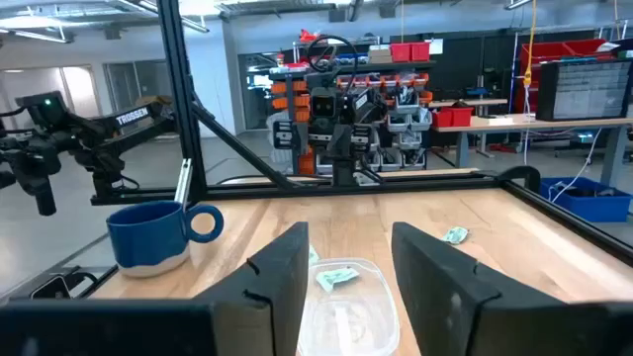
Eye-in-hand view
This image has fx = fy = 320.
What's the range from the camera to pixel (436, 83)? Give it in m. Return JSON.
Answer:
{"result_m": 4.24}
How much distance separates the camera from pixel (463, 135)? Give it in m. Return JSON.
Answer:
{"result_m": 2.35}
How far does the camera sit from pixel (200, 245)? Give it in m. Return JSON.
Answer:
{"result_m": 0.55}
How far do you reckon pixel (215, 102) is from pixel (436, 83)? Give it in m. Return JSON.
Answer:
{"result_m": 3.51}
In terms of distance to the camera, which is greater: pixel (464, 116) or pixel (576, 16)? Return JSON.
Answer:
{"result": "pixel (576, 16)"}
